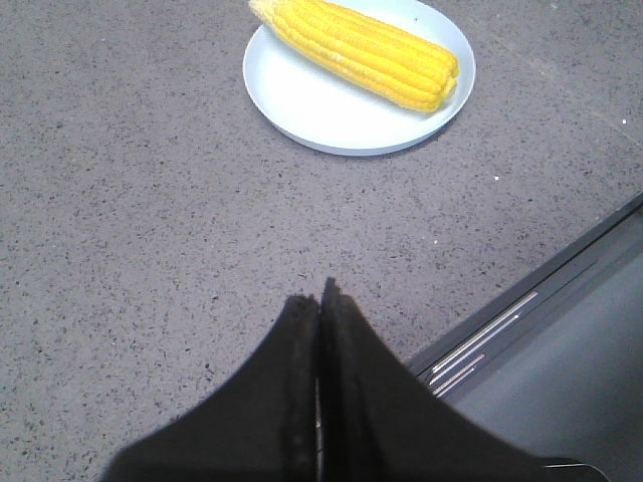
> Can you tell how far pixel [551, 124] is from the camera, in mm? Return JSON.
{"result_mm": 382}
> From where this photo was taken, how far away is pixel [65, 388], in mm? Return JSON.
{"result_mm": 282}
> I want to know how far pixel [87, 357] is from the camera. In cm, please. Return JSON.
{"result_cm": 29.1}
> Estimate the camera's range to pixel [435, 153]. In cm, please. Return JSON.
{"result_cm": 36.9}
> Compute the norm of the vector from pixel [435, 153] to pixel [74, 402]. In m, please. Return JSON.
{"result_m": 0.285}
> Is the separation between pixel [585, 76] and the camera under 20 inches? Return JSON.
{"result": true}
